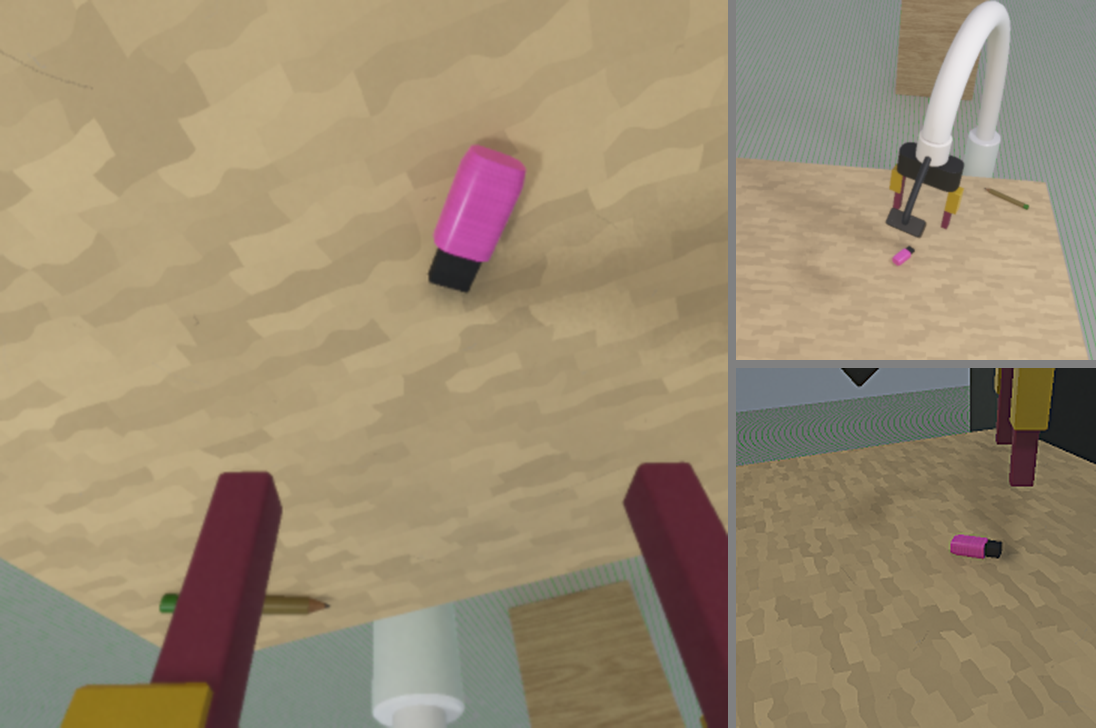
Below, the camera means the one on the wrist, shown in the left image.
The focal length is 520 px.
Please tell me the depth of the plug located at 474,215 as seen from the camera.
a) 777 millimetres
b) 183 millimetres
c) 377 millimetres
b)
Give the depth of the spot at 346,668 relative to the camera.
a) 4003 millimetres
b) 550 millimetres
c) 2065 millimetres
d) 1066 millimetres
c)
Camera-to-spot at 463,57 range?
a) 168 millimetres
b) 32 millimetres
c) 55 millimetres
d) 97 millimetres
a)
